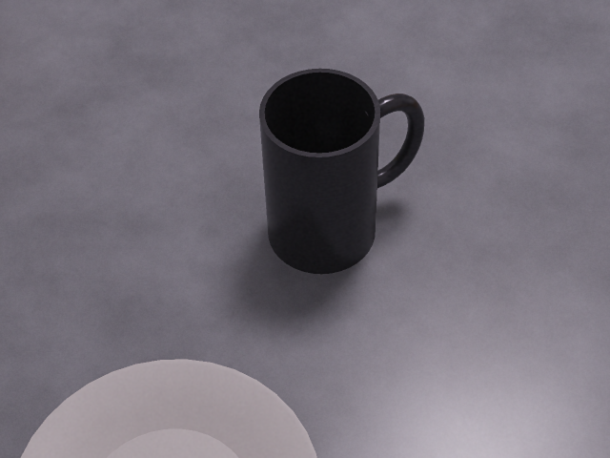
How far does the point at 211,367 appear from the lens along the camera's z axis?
65.1 cm

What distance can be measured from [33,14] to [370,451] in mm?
415

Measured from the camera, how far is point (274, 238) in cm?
70.7

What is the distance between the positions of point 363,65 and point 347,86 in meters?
0.153

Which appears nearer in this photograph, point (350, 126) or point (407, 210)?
point (350, 126)

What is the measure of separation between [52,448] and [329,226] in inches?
7.58

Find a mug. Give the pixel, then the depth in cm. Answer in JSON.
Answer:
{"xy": [332, 185], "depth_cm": 64.6}

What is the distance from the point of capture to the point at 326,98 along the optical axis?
26.84 inches

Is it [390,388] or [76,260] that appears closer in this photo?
[390,388]

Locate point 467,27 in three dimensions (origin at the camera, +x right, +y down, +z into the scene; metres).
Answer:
(0.114, -0.141, 0.837)

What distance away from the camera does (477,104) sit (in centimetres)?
79.2

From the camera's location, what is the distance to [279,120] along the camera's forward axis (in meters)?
0.681

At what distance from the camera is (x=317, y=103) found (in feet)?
2.248

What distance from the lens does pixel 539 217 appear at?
0.733m

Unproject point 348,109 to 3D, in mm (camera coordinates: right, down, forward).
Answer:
(25, -68, 682)

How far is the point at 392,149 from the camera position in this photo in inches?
30.29

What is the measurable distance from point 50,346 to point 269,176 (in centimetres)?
15.9

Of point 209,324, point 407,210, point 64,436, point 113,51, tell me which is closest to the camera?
point 64,436
